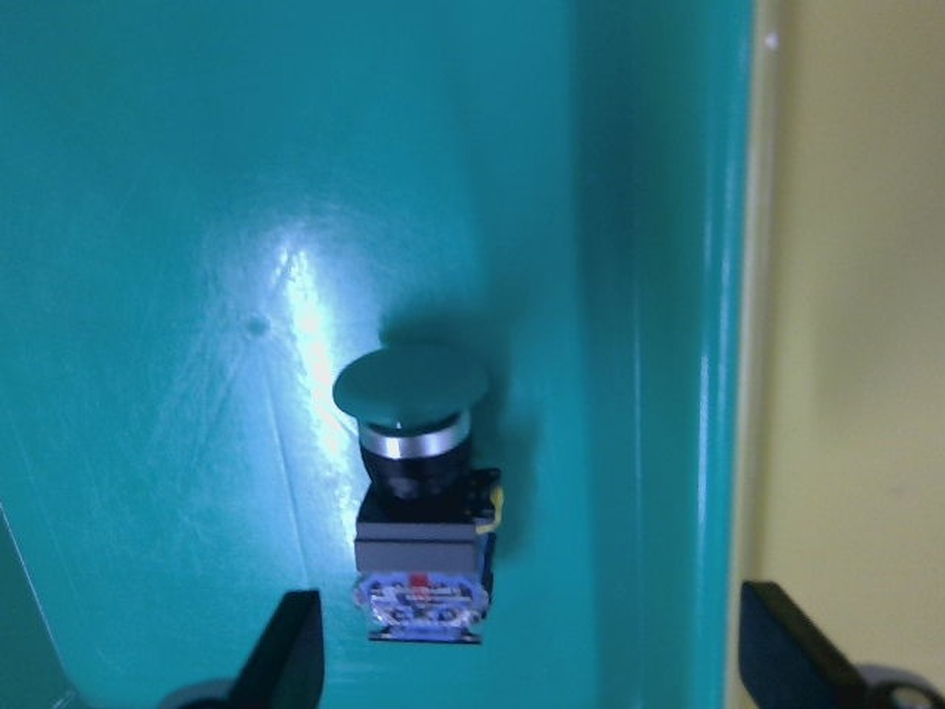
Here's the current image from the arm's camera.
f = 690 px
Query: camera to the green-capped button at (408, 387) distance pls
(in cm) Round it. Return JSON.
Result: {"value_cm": 17}
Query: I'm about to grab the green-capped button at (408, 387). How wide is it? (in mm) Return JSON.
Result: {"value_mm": 40}
